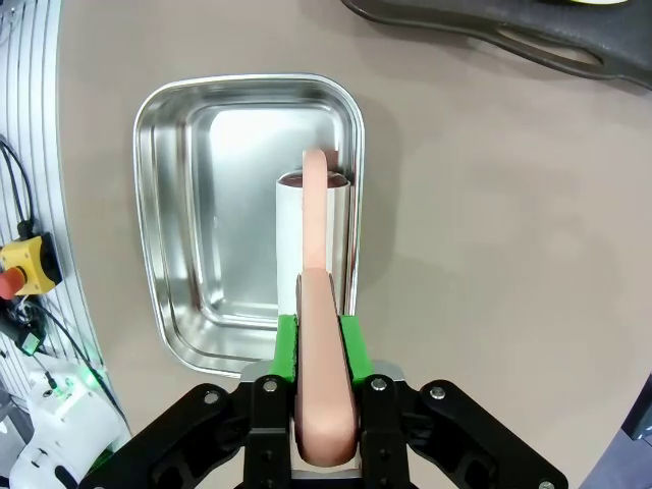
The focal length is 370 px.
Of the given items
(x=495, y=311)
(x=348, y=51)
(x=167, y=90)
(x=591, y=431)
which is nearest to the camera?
(x=167, y=90)

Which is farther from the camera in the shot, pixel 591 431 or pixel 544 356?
pixel 591 431

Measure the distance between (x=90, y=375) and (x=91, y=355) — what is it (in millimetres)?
41

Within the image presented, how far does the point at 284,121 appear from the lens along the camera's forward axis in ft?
0.745

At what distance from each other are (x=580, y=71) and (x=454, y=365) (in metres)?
0.240

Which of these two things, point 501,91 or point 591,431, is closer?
point 501,91

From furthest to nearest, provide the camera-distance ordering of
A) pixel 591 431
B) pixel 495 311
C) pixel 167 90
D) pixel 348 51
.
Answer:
pixel 591 431 > pixel 495 311 > pixel 348 51 > pixel 167 90

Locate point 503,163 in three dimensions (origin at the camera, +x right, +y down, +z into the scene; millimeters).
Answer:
(120, -60, 227)

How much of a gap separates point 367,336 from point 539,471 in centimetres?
21.2

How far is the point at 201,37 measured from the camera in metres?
0.211

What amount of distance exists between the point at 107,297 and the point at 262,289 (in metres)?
0.149

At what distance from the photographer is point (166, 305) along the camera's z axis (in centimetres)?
22.8

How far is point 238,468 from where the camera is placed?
1.160ft

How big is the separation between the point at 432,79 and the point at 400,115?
3.2cm

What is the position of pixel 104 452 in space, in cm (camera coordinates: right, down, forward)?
(-41.7, 37.6, 52.7)

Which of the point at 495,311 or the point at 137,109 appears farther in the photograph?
the point at 495,311

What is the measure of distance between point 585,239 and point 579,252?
11mm

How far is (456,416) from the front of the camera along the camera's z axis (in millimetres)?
96

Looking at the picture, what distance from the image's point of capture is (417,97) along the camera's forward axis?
0.217 metres

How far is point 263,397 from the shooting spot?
0.104 meters

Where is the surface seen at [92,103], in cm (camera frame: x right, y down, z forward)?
(-18.2, -11.4, 22.8)

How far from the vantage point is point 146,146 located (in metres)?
0.189

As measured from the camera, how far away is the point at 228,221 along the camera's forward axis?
254mm
